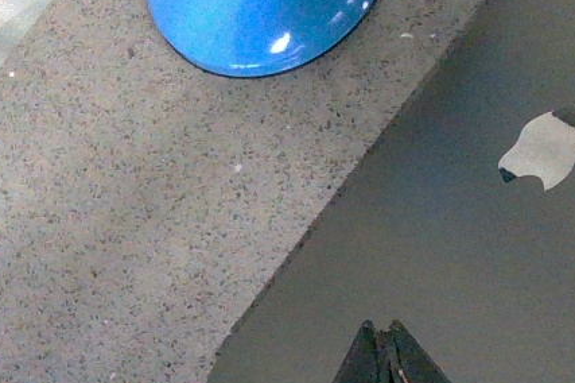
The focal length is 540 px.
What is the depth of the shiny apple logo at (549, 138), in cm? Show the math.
Actual size ≈ 3.3 cm
Edge pixels: (543, 113), (561, 183)
Size in pixels = √((561 - 543)² + (183 - 113)²) = 72 px
Depth = focal length · actual size / size in pixels = 540 · 3.3 / 72 = 24.8 cm
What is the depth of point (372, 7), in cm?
27.7
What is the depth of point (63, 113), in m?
0.314
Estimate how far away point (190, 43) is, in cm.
28.8
